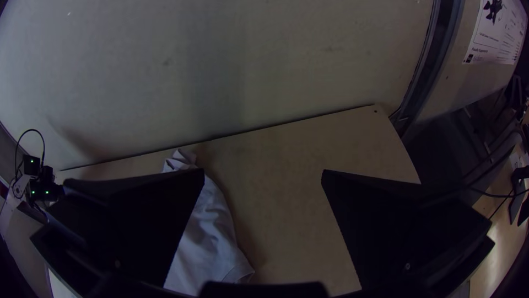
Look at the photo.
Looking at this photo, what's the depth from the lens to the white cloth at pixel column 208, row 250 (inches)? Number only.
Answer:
9.3
